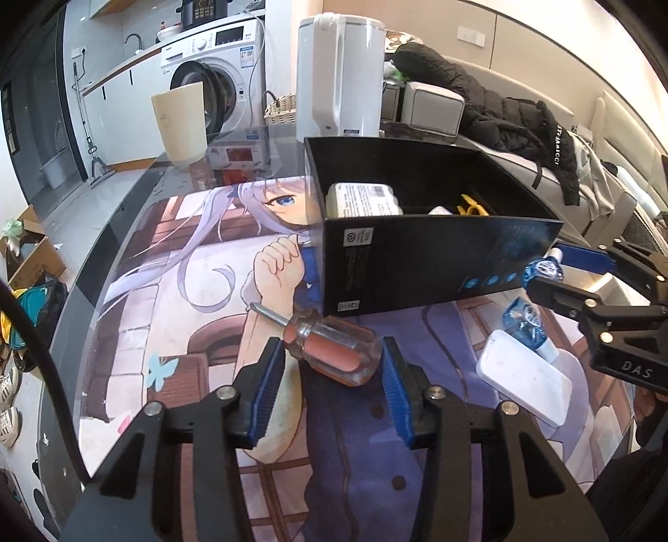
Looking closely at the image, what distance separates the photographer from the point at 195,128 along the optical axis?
0.980 ft

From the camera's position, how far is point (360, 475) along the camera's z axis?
9.6 cm

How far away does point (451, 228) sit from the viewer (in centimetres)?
11.5

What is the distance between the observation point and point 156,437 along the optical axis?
0.049 meters

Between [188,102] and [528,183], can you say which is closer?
[188,102]

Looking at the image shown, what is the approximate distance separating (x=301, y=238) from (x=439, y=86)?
106.2cm

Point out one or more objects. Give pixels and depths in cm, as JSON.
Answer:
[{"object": "stubby screwdriver", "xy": [334, 348], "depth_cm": 10.3}, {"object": "printed mat", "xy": [166, 292], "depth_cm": 16.4}, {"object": "flat white rounded case", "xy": [523, 385], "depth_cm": 11.6}]

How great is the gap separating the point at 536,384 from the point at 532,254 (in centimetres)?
9.2

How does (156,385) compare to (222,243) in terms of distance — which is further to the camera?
(222,243)

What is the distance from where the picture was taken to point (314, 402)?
0.122 m

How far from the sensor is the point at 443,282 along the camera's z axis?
14.9cm

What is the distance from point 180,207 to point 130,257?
3.25 inches

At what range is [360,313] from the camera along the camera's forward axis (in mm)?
157

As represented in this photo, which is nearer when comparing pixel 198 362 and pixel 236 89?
pixel 198 362

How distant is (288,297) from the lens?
0.166 m

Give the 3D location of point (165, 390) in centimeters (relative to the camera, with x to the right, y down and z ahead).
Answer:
(-9.8, 6.6, 11.6)

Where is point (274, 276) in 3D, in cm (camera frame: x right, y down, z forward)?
(-4.2, -0.1, 17.9)

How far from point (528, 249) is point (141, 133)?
6.680 ft
